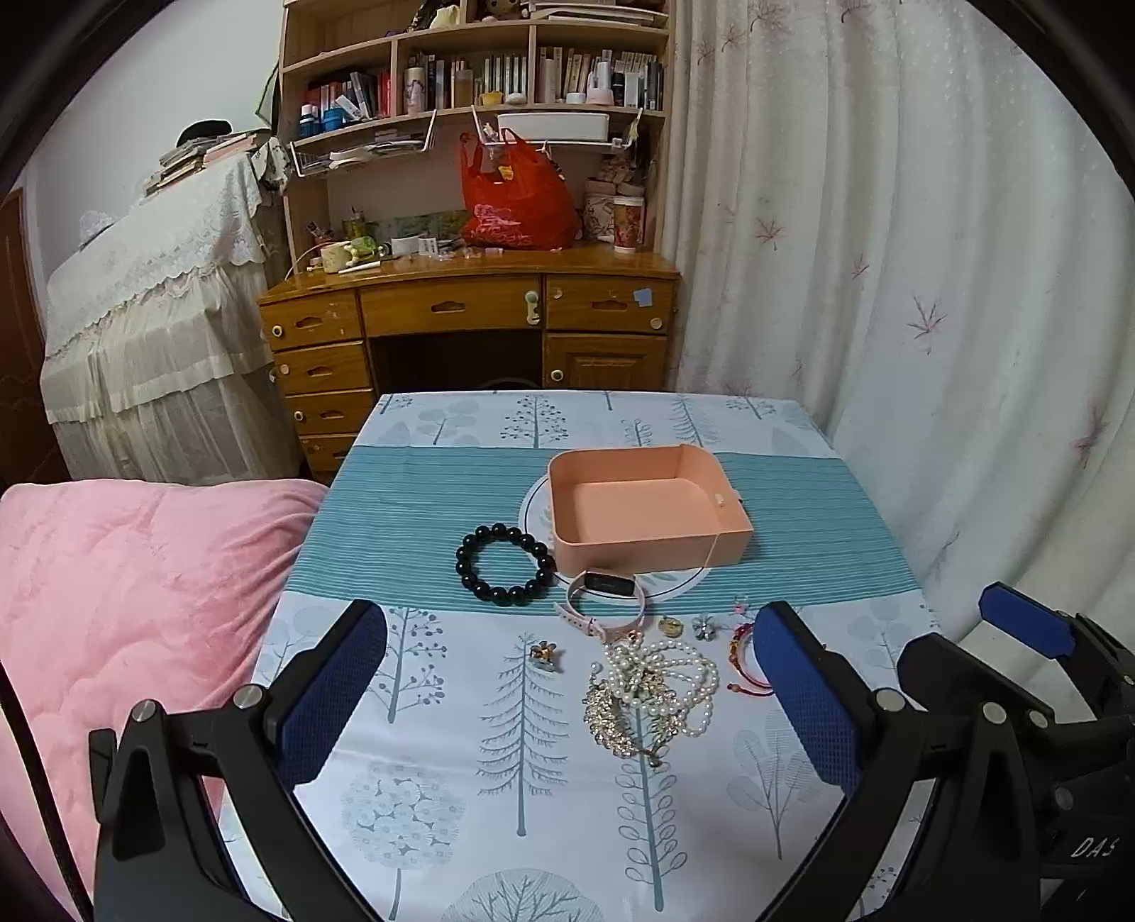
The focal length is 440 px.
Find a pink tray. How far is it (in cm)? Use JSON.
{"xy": [628, 510], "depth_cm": 44.4}
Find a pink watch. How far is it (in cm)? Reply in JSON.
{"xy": [596, 581], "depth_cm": 36.3}
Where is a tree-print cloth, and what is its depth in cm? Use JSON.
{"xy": [467, 795], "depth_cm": 23.3}
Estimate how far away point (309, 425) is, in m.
1.228
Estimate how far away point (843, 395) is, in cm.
56.5
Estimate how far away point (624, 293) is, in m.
1.032
